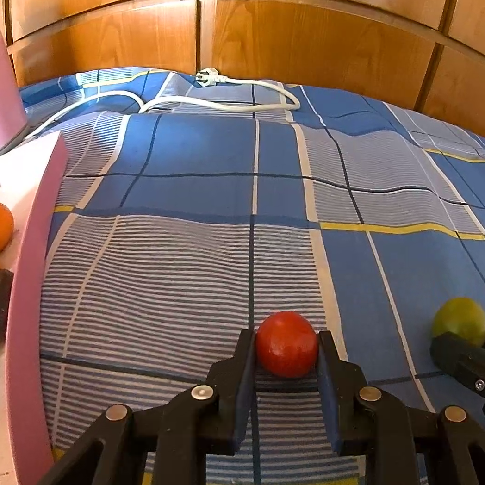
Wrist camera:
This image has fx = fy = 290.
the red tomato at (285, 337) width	1in
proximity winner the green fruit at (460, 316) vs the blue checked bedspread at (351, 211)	The green fruit
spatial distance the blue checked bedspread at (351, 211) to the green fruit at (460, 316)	4in
